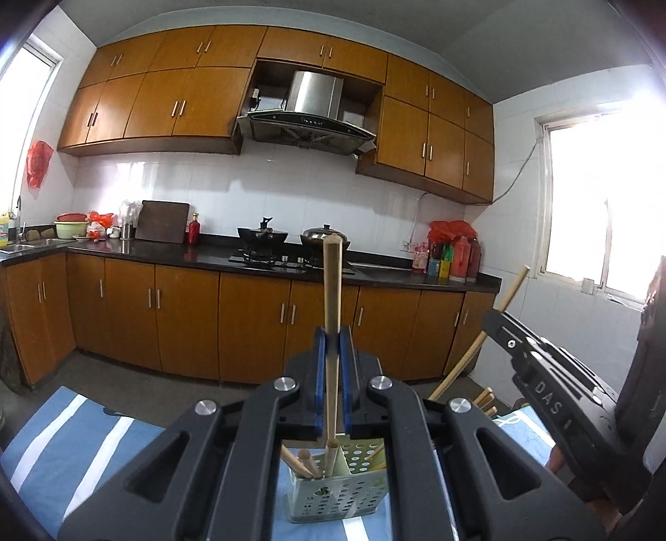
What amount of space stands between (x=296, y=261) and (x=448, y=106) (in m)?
1.69

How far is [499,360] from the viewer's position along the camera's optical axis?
5.182ft

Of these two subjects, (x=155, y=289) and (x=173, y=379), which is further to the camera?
(x=173, y=379)

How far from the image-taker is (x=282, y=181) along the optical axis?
1.77 meters

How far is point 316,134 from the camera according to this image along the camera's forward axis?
146.8 cm

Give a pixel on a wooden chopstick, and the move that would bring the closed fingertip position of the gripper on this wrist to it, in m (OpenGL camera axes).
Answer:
(333,287), offset (0.001, 0.028, 0.026)

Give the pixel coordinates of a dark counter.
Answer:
(167, 250)

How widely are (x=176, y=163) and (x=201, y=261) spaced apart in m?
0.96

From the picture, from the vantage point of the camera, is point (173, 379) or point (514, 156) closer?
point (173, 379)

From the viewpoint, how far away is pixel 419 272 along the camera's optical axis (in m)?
1.96

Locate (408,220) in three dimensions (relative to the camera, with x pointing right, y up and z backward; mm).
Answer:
(636, 429, -2047)

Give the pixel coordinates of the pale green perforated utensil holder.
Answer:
(333, 495)

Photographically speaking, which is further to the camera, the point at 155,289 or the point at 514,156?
the point at 514,156

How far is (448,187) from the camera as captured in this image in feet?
5.69

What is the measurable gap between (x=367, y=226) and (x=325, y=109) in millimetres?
948

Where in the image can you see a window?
(604, 217)

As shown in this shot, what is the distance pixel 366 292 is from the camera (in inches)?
56.93

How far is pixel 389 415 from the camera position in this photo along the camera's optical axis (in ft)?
0.22

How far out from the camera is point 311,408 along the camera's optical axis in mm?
72

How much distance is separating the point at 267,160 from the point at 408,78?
4.098 feet

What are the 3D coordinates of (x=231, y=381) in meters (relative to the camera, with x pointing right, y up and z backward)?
(-0.604, -0.661, -1.357)
